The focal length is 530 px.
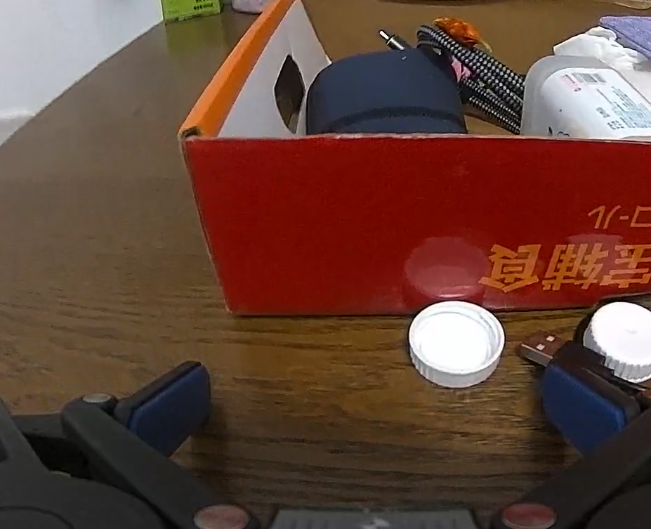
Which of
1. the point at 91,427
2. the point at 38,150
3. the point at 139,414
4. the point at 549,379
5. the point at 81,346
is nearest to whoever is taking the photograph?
the point at 91,427

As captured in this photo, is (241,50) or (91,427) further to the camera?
(241,50)

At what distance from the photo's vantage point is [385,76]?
22.8 centimetres

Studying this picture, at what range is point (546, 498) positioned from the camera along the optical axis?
0.063 metres

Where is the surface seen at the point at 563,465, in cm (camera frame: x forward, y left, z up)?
(13.2, -6.7, -5.9)

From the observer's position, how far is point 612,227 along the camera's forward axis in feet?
0.476

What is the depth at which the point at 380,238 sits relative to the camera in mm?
155

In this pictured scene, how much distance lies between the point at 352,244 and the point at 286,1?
0.644 feet

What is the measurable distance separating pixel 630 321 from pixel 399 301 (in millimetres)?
80

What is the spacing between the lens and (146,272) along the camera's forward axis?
0.214 m

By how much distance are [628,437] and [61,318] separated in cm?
20.1

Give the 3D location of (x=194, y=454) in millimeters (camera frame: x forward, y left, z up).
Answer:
(149, 40, -57)

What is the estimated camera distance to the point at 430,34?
8.85 inches

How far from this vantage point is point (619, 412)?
3.71 inches

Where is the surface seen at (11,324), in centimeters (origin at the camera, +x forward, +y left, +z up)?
(19.6, 13.5, -2.7)

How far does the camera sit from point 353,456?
14.5cm

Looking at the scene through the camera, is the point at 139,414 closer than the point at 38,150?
Yes

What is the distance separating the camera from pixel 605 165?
0.130 m

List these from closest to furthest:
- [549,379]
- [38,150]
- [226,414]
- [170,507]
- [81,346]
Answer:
1. [170,507]
2. [549,379]
3. [226,414]
4. [81,346]
5. [38,150]

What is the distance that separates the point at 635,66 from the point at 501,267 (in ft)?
0.543

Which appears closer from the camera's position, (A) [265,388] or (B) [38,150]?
(A) [265,388]

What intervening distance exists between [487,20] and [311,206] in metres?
0.249

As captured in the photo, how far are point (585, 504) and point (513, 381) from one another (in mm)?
100
